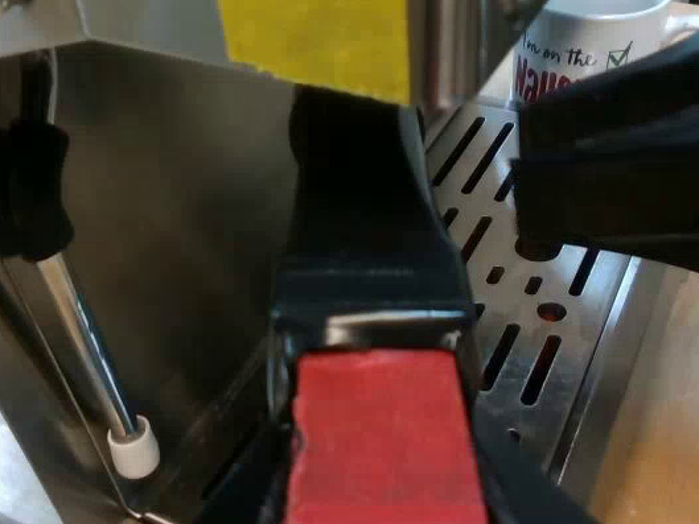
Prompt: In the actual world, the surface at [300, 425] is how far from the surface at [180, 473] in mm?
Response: Approx. 183 mm.

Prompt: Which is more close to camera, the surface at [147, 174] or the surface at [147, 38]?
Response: The surface at [147, 38].

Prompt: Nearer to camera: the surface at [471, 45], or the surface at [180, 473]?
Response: The surface at [471, 45].

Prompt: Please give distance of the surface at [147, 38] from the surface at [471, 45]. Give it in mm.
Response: Approx. 42 mm.

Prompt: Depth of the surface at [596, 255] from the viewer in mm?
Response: Approx. 340 mm.

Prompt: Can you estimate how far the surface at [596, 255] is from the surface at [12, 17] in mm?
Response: Approx. 275 mm.

